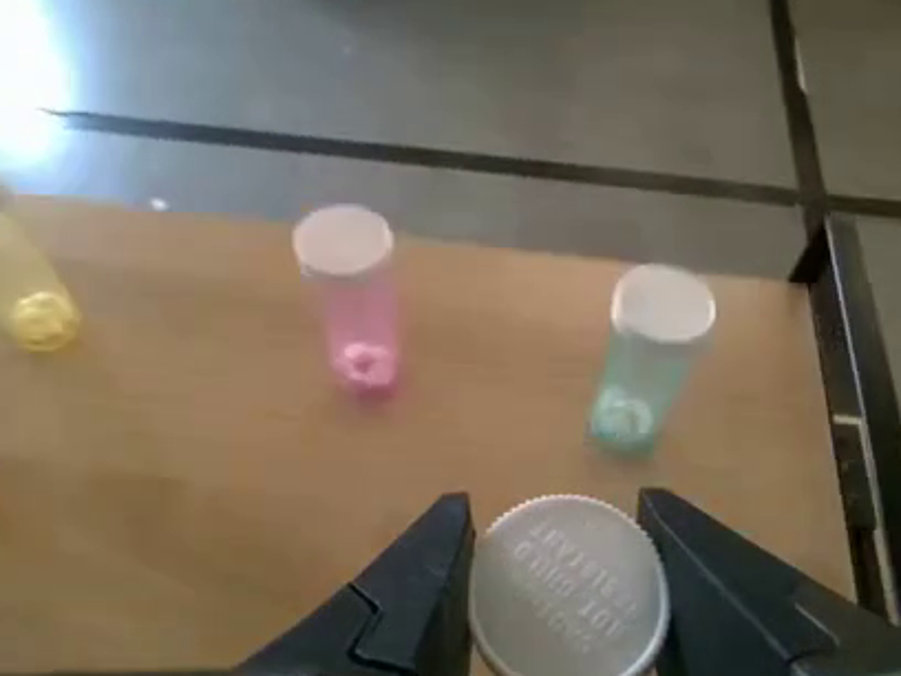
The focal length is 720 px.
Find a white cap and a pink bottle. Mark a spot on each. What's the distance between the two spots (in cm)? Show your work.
White cap: pixel (661, 308), depth: about 18.3 cm
Pink bottle: pixel (341, 239), depth: about 19.4 cm
Gap across the image: about 8.7 cm
Depth gap = 19.4 - 18.3 = 1.1 cm
Distance = sqrt(gap across the image^2 + depth gap^2) = sqrt(8.7^2 + 1.1^2) = 8.8 cm
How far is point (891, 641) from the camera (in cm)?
6.3
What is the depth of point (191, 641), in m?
0.193
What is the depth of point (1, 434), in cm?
23.4
